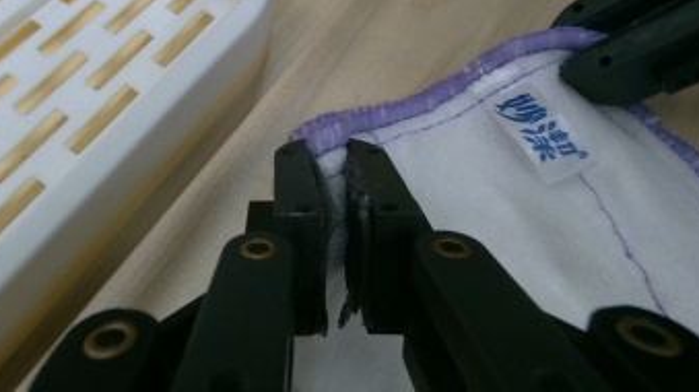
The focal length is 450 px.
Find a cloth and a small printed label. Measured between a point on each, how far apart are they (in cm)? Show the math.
Cloth: at (549, 174), depth ≈ 9.5 cm
Small printed label: at (526, 114), depth ≈ 9.9 cm
Offset across the image ≈ 1.3 cm
Depth offset = 9.9 - 9.5 = 0.4 cm
Distance = √(offset across the image² + depth offset²) = √(1.3² + 0.4²) = 1.4 cm
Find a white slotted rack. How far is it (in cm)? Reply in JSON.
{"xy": [38, 118], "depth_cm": 11.1}
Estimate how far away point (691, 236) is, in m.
0.10
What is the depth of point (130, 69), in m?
0.12
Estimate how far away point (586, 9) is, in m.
0.11
